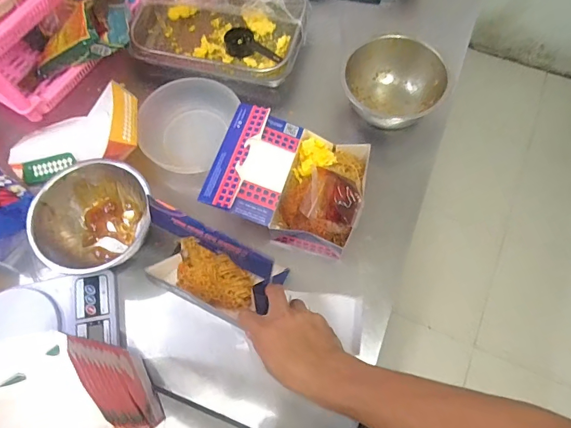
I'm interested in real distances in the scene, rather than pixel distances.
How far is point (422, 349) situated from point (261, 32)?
40.79 inches

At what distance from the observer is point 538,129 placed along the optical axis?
156.8cm

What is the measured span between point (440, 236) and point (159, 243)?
1.137 meters

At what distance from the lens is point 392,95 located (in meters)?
0.712

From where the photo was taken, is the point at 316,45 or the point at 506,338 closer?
the point at 316,45

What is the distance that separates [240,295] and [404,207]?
317 millimetres

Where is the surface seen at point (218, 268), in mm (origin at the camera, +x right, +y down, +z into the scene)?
(-95, 78, 579)

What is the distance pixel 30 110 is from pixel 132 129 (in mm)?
202

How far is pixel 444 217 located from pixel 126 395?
1.308 m

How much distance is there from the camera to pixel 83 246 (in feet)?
2.030

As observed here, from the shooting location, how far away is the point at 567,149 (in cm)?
151.9

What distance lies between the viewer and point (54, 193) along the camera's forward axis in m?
0.598

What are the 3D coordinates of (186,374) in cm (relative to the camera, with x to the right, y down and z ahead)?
(-17.2, 27.9, 70.0)

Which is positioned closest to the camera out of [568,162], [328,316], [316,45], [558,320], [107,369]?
[107,369]

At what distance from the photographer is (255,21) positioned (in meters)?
0.761

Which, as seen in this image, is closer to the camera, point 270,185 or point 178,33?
point 270,185

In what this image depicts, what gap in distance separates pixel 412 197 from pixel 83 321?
1.785 feet

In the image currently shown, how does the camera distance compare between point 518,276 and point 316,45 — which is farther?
point 518,276

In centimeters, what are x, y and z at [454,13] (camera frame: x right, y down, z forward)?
(33.7, -39.9, 80.4)

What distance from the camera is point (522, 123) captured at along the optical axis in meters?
1.585

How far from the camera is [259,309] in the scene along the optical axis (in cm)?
54.0

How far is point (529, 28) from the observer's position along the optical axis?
1525 mm

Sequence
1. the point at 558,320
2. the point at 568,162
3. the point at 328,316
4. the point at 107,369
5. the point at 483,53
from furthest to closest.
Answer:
the point at 483,53
the point at 568,162
the point at 558,320
the point at 328,316
the point at 107,369
